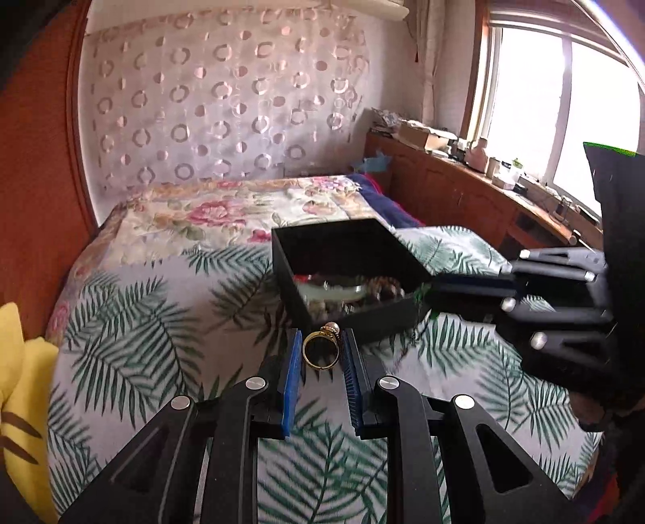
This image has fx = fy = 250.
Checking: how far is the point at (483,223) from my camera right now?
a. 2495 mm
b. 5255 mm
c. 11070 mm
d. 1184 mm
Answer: d
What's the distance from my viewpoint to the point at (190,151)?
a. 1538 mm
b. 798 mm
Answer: a
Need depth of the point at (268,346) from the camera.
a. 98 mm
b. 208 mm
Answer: b
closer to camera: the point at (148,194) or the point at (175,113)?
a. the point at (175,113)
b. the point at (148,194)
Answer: b
